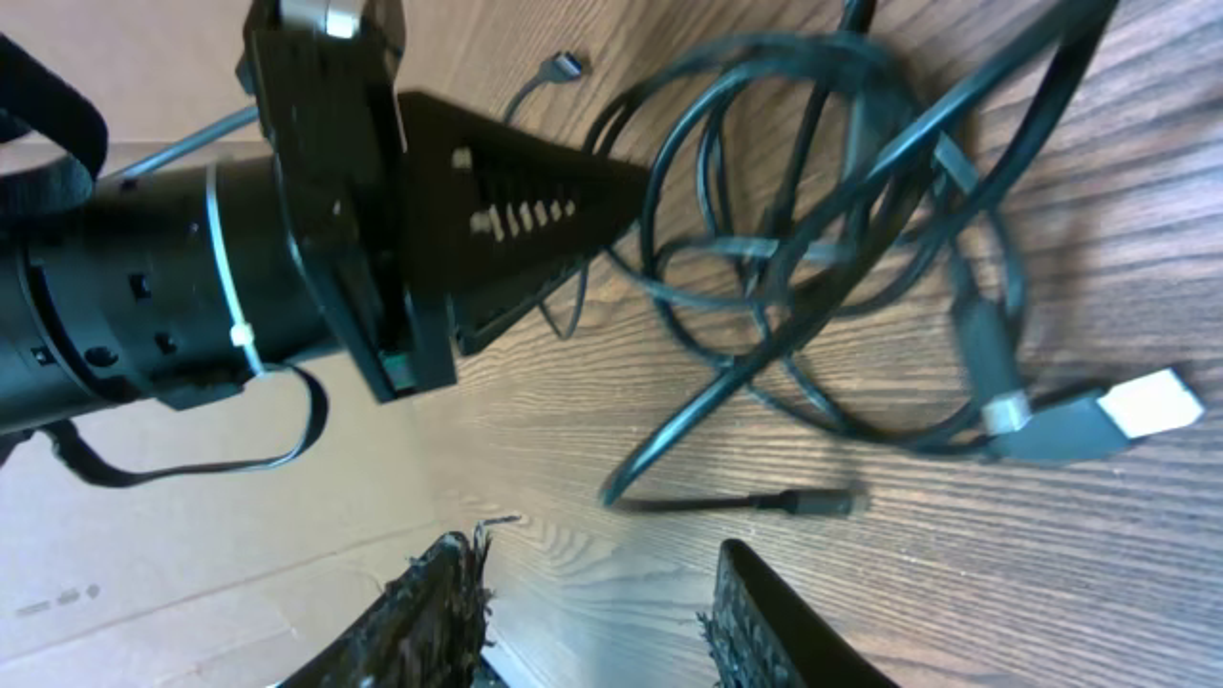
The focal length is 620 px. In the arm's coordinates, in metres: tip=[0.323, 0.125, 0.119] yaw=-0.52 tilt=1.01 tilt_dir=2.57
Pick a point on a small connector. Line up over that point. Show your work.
Small connector: pixel (1080, 429)
Going straight down, the gripper lands at: (1033, 380)
Error right in the image ≈ 0.013 m
Error up in the image ≈ -0.007 m
Image right, in the arm's axes = (cos(yaw), sin(yaw)) = (cos(-0.52), sin(-0.52)) = (0.868, -0.497)
Image up, in the arm's axes = (-sin(yaw), cos(yaw)) = (0.497, 0.868)
Move = error right × image right + error up × image up = 0.013 × (0.868, -0.497) + (-0.007) × (0.497, 0.868) = (0.008, -0.013) m
Target = tip + move = (0.323, 0.125) + (0.008, -0.013) = (0.331, 0.112) m
Distance to move = √(0.008² + (-0.013)²) = 0.015 m
Lined up before the move (within 0.02 m)? 0.015 < 0.02, so yes
